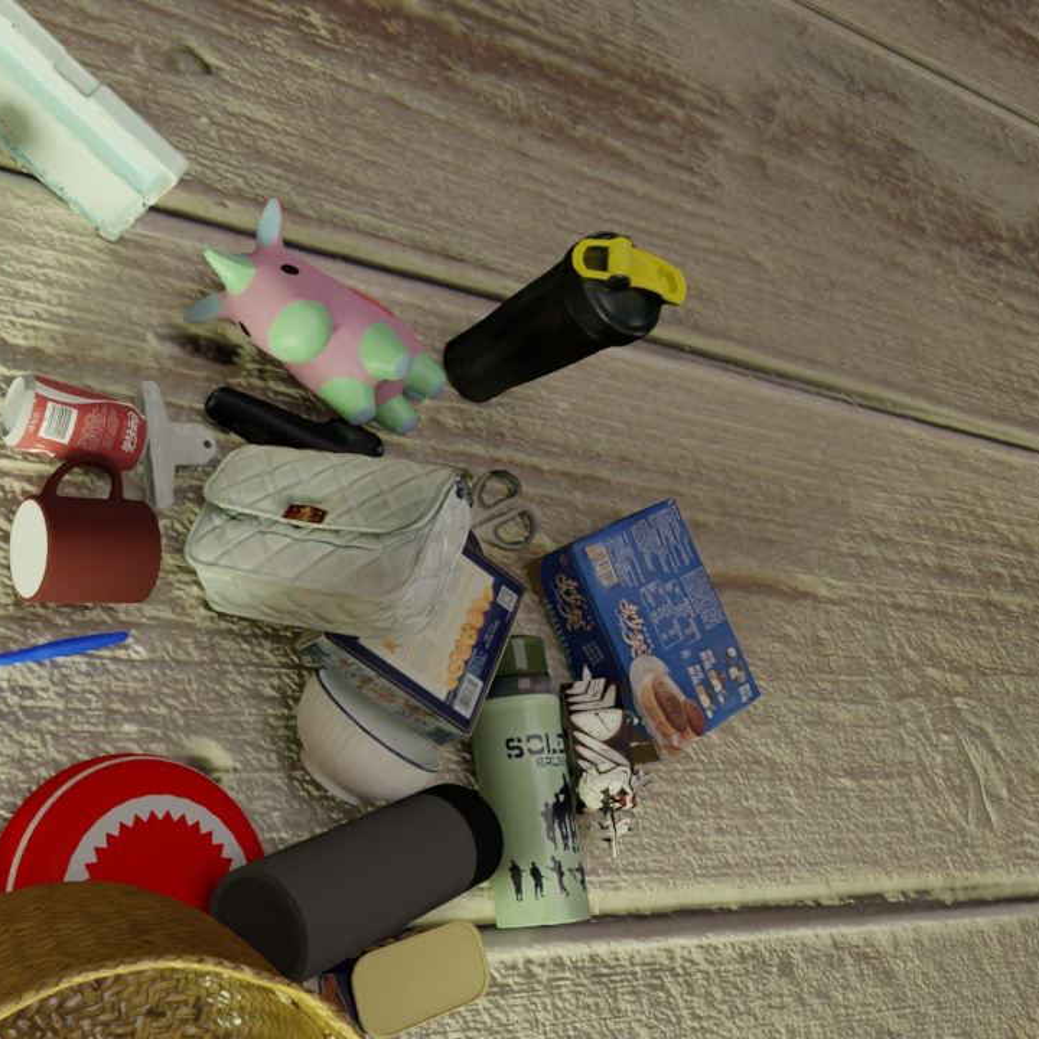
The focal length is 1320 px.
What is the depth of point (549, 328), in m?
1.09
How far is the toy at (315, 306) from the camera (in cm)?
107.7
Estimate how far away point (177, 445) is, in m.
0.98
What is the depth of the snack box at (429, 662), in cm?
102.2
